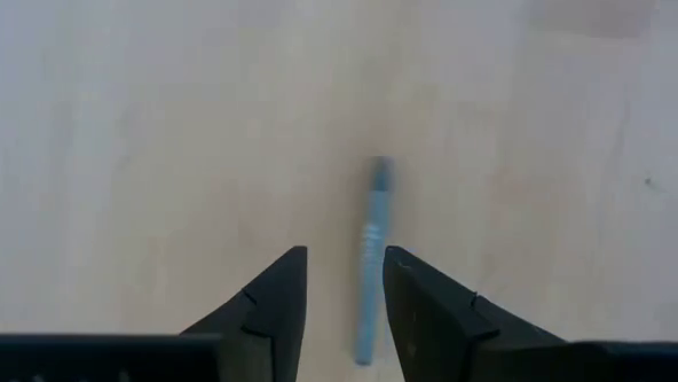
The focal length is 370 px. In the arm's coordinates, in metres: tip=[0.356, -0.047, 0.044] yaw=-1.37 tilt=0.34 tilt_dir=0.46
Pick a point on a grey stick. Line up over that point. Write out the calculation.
Grey stick: pixel (371, 260)
Spot straight below the gripper: (349, 242)
Error right in the image ≈ 0.010 m
Error up in the image ≈ -0.008 m
Image right, in the arm's axes = (cos(yaw), sin(yaw)) = (cos(-1.37), sin(-1.37)) = (0.199, -0.980)
Image up, in the arm's axes = (-sin(yaw), cos(yaw)) = (0.980, 0.199)
Move = error right * image right + error up * image up = 0.010 * (0.199, -0.980) + (-0.008) * (0.980, 0.199) = (-0.006, -0.011) m
Goal = tip + move = (0.356, -0.047) + (-0.006, -0.011) = (0.350, -0.058) m
Length of the move = sqrt((-0.006)^2 + (-0.011)^2) = 0.013 m
Already lined up (within 0.02 m)? 0.013 < 0.02, so yes
